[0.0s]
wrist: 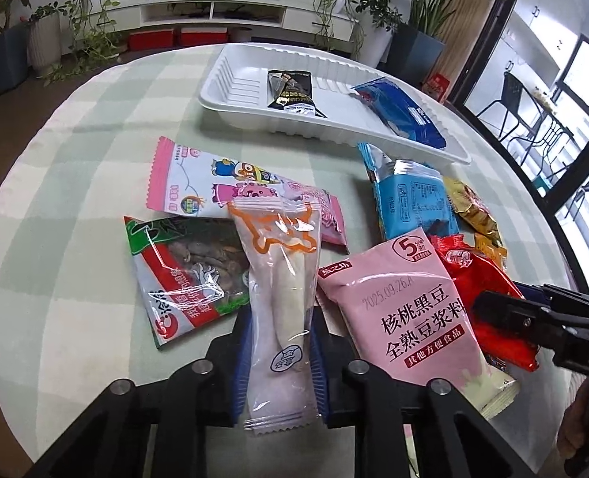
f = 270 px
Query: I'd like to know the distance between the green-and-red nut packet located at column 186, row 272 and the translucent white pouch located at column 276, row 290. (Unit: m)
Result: Around 0.042 meters.
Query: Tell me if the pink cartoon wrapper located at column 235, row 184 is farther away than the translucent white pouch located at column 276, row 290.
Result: Yes.
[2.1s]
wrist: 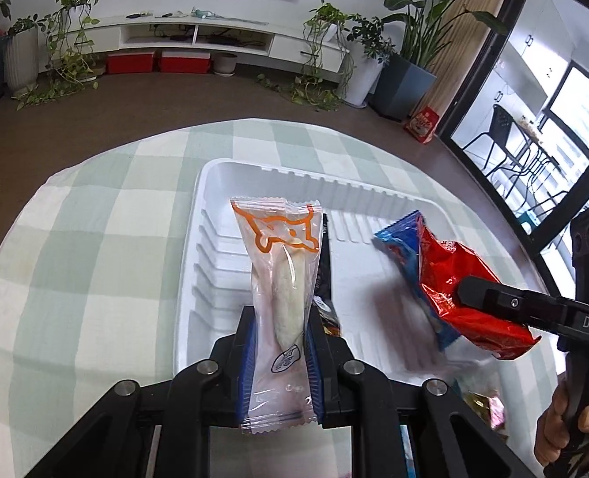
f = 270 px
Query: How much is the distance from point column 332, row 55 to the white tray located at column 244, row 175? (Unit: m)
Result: Estimated: 1.840 meters.
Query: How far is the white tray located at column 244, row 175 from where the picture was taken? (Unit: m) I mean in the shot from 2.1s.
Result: Roughly 0.234 meters from the viewpoint.
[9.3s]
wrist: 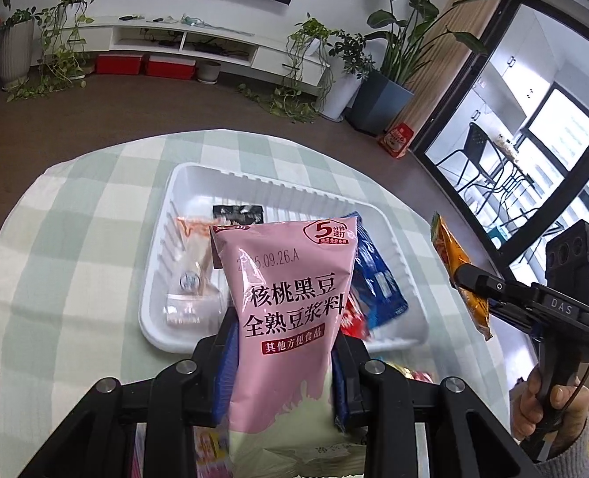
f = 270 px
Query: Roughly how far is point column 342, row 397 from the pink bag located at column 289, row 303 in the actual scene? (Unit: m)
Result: Roughly 0.044 meters in a straight line.
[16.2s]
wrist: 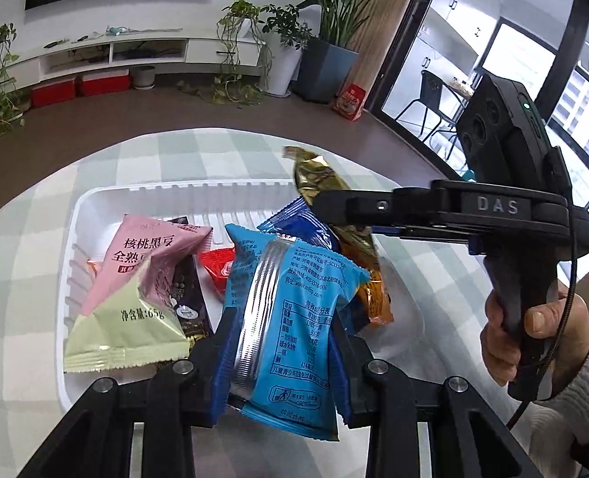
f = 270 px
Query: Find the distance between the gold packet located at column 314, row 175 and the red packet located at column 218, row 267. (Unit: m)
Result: They're about 0.099 meters apart.
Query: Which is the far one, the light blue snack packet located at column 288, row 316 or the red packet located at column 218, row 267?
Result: The red packet.
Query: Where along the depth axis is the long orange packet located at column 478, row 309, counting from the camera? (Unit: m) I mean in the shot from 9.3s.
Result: 0.166 meters or so.
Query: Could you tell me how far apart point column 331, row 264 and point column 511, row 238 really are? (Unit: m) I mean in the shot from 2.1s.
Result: Just about 2.180 meters.
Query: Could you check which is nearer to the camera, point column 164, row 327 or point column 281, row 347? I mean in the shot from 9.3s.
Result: Point column 281, row 347, I think.
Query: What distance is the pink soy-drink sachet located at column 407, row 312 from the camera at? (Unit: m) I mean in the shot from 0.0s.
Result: The pink soy-drink sachet located at column 407, row 312 sits about 0.124 meters away.
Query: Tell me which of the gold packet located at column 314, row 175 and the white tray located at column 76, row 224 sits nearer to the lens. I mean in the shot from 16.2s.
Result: Closer: the gold packet
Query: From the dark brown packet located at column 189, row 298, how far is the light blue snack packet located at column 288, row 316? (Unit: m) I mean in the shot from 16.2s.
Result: Best guess: 0.103 meters.
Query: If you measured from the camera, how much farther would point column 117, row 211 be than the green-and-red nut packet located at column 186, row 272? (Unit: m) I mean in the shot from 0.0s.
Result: Something like 0.024 meters.
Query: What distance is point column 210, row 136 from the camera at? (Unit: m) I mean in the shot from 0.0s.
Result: Around 0.200 meters.
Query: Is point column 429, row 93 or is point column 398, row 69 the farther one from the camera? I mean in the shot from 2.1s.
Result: My answer is point column 429, row 93.
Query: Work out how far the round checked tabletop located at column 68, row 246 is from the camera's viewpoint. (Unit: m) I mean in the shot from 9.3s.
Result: Around 0.180 meters.
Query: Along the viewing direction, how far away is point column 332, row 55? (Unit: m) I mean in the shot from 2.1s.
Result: I'd estimate 1.573 meters.
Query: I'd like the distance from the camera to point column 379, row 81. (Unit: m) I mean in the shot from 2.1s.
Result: Somewhere near 1.865 meters.
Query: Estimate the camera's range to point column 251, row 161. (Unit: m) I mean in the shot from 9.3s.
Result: Somewhere near 0.374 meters.
